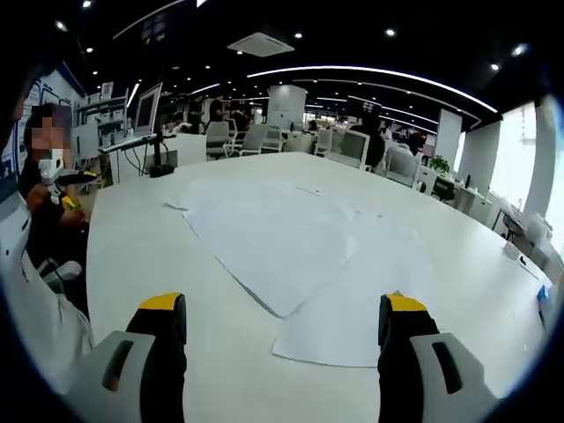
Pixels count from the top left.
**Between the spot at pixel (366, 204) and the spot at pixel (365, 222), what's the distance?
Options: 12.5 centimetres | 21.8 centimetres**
12.5 centimetres

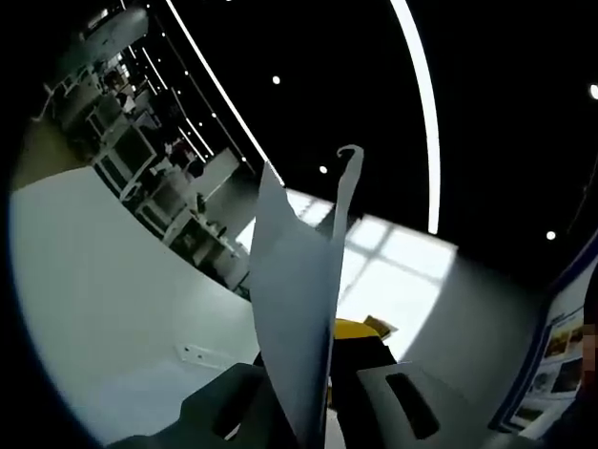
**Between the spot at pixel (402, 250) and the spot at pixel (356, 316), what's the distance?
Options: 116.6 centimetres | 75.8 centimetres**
116.6 centimetres

